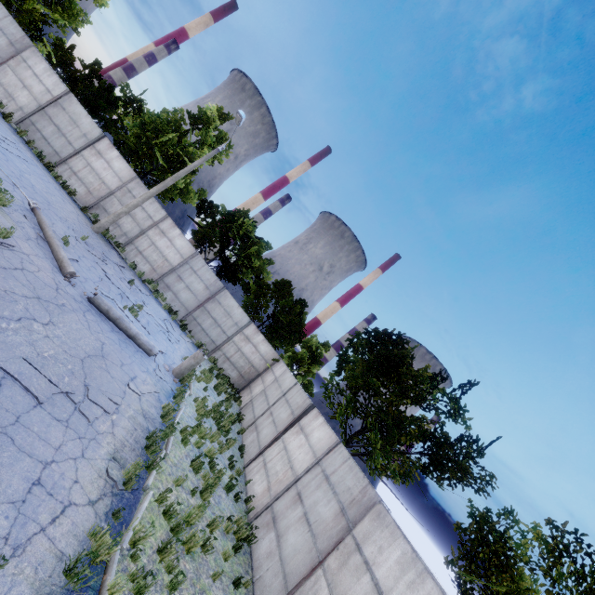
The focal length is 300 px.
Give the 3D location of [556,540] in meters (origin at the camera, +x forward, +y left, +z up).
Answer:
(8.99, -7.83, -7.35)

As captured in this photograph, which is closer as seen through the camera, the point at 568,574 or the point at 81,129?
the point at 568,574

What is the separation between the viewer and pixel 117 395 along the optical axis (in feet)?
25.6

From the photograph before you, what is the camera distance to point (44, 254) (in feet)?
31.5

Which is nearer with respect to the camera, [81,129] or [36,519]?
[36,519]

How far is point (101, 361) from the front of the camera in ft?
27.1

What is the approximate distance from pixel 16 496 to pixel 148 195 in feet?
53.7

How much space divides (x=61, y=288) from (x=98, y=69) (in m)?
21.6

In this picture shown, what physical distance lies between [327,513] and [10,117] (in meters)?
25.0

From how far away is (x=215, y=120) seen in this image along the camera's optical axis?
2152 centimetres

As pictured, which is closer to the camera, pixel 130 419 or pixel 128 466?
pixel 128 466

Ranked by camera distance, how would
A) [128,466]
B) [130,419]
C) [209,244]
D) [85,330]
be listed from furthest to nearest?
[209,244]
[85,330]
[130,419]
[128,466]

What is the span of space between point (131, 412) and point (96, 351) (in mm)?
2028

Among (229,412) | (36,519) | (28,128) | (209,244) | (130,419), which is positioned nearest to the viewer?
(36,519)

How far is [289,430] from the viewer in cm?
1217

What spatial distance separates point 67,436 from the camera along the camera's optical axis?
5500 millimetres

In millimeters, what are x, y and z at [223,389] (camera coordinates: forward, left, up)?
(16688, 4146, -5137)

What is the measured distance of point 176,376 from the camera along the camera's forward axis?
1207 cm

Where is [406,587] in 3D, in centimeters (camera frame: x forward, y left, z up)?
(511, -188, -498)

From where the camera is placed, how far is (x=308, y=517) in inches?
313

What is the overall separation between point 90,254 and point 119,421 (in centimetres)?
959

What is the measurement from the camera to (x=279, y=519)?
852cm

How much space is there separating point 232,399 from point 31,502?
14.0m
